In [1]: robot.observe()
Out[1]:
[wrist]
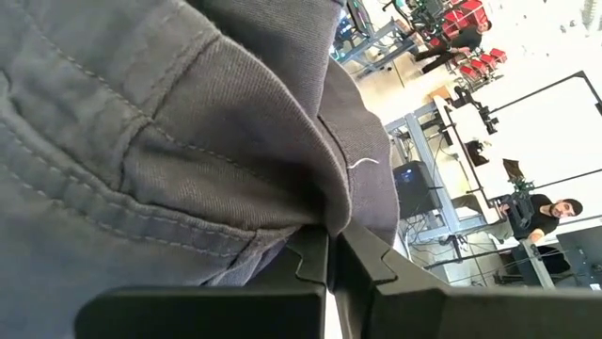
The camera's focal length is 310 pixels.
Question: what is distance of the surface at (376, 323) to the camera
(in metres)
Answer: Somewhere near 0.060 m.

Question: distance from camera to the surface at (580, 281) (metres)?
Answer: Estimated at 2.398 m.

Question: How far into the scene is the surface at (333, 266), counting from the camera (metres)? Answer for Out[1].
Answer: Approximately 0.090 m.

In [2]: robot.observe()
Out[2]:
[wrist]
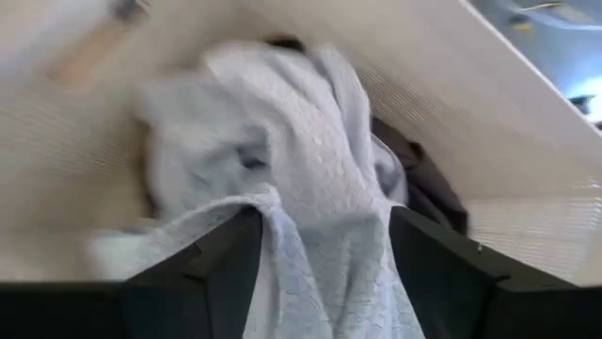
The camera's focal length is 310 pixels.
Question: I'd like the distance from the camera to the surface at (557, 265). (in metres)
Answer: 0.243 m from the camera.

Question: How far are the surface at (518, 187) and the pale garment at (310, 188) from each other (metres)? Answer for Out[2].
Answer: Estimated: 0.261 m.

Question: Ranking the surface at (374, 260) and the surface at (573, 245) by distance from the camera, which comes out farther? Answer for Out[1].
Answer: The farther one is the surface at (573, 245).

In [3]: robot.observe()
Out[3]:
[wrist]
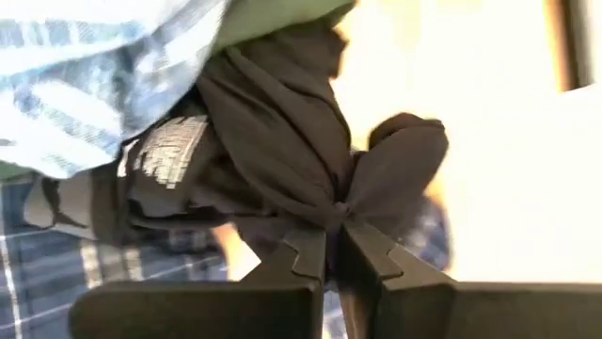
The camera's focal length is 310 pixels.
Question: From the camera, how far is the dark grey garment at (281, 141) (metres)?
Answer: The dark grey garment at (281, 141) sits about 0.116 m away.

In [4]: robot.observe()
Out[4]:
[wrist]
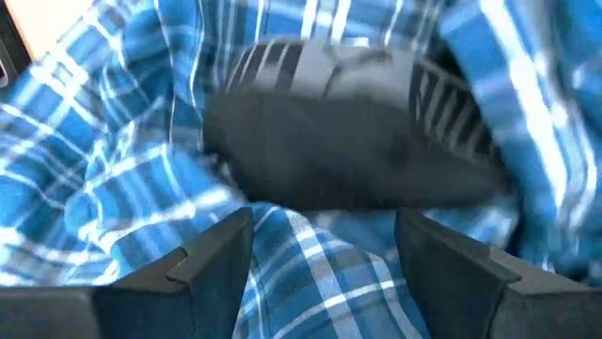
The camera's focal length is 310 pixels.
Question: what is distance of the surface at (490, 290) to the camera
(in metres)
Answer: Approximately 0.061 m.

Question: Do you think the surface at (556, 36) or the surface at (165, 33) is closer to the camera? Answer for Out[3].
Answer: The closer one is the surface at (165, 33).

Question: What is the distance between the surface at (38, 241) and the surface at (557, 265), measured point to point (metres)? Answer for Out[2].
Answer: roughly 0.400 m

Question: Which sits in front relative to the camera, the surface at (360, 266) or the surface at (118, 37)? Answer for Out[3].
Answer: The surface at (360, 266) sits closer.

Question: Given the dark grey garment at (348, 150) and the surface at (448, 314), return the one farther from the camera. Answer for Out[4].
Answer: The dark grey garment at (348, 150).

